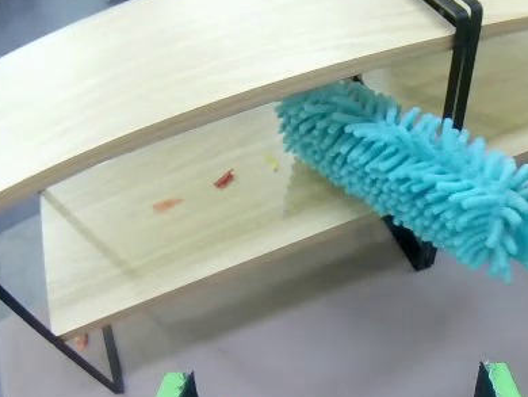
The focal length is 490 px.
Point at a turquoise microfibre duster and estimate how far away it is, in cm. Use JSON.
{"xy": [463, 195], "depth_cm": 33.4}
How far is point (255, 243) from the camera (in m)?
0.46
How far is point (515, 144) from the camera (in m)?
0.51
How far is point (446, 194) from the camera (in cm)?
34.3
